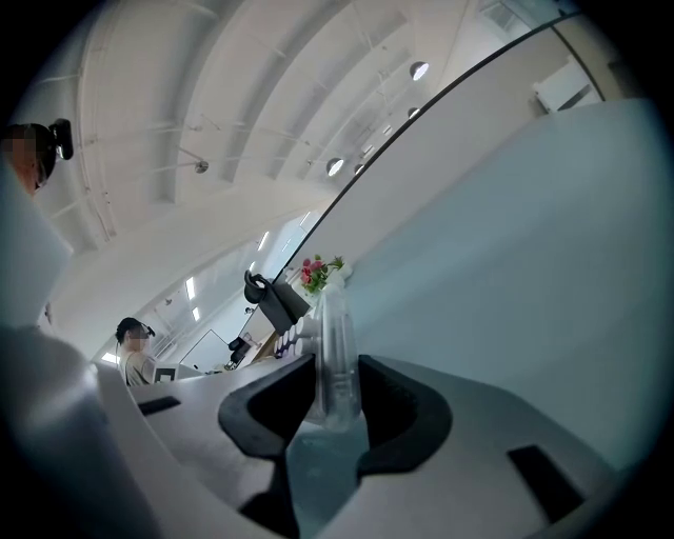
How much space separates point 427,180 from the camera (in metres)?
0.439

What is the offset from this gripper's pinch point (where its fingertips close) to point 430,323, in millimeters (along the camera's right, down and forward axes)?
(120, 6, 64)

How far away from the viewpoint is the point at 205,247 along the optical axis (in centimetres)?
215.6

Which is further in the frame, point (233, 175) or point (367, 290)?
point (233, 175)

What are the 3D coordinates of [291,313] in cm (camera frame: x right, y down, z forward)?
(-24.8, 21.0, 84.1)

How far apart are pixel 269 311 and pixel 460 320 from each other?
1016 millimetres

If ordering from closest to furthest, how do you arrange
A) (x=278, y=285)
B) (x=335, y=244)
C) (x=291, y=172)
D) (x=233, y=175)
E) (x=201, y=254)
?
(x=335, y=244) → (x=278, y=285) → (x=201, y=254) → (x=233, y=175) → (x=291, y=172)

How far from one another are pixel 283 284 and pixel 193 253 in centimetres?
222.8

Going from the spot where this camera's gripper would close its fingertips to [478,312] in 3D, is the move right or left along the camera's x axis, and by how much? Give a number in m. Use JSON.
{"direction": "right", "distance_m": 0.149}

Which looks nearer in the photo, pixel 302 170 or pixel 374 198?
pixel 374 198

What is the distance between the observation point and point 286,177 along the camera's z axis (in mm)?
4236

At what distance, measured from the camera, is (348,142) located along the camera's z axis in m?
4.698

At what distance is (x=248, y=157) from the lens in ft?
8.523

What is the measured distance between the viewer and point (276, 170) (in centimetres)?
375.0

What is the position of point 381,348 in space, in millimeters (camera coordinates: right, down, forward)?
(63, 103, 205)

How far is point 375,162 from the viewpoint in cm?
46.9

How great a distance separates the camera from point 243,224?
2.829 m

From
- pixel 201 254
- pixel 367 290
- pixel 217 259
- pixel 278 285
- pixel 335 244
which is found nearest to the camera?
pixel 367 290

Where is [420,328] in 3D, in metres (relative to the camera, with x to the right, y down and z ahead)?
(0.104, 0.066, 0.177)

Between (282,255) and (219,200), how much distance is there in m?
3.795

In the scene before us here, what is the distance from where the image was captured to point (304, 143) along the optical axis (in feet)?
11.265

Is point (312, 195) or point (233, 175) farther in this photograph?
point (312, 195)

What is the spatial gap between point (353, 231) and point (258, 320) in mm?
1215

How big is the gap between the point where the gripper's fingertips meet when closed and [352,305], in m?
0.289

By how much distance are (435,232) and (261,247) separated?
5.976 m

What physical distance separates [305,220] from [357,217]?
5488 mm

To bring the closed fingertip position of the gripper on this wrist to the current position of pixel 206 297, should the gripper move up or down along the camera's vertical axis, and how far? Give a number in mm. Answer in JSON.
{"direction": "down", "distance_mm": 679}
